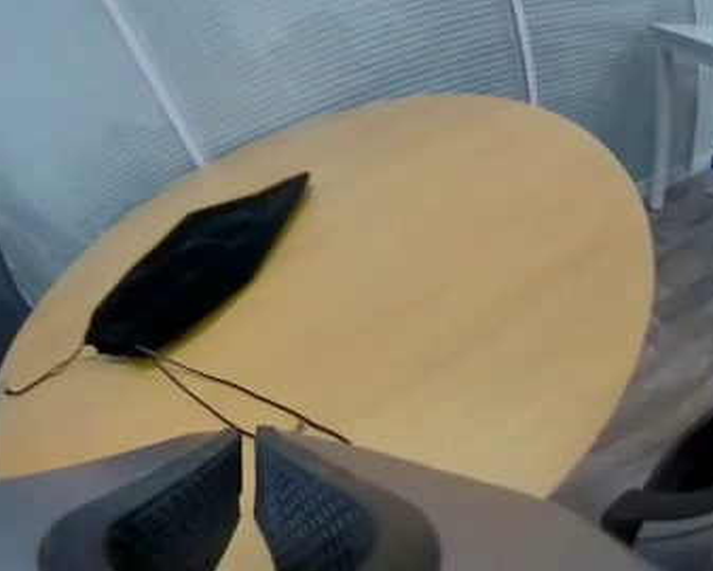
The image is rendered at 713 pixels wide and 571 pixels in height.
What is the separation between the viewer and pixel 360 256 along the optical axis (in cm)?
28.8

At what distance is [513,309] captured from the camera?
210 millimetres

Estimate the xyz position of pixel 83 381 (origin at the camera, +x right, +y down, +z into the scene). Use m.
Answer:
(-0.268, 0.105, 0.239)

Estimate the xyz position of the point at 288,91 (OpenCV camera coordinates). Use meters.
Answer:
(-0.167, -0.560, 0.822)

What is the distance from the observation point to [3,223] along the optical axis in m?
0.757

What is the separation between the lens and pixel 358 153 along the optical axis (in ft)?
1.623

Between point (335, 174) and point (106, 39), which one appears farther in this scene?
point (106, 39)

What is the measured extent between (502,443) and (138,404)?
0.251 metres

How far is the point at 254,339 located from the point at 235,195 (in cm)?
36.0

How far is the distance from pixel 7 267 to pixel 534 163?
1468mm

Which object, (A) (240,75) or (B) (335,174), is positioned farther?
(A) (240,75)

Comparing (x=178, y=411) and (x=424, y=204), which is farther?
(x=424, y=204)

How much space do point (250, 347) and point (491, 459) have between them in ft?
0.574

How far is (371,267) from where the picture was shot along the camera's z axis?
274mm

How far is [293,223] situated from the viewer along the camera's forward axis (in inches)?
14.69

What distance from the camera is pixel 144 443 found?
0.592 ft

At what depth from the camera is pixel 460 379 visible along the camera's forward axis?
0.184m

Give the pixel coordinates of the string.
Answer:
(206, 400)
